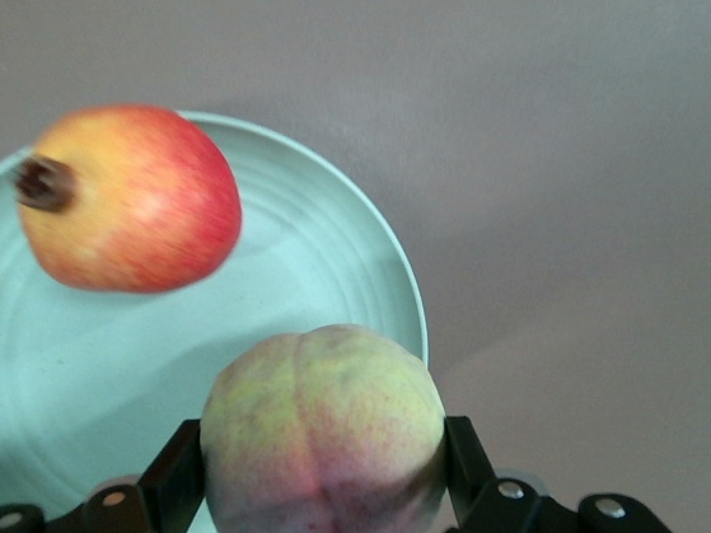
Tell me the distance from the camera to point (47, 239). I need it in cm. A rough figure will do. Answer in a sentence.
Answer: The depth at point (47, 239) is 16 centimetres.
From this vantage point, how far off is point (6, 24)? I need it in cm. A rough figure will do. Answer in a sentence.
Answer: In this image, the depth of point (6, 24) is roughly 21 centimetres.
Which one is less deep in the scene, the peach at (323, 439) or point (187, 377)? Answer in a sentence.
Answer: The nearer to the camera, of the peach at (323, 439) and point (187, 377), is the peach at (323, 439).
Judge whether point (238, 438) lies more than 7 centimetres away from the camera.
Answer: yes
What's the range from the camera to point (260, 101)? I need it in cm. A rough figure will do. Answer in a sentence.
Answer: Looking through the camera, point (260, 101) is about 24 centimetres away.
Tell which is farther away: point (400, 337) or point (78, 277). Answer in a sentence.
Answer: Between point (400, 337) and point (78, 277), the one lying at greater depth is point (400, 337).
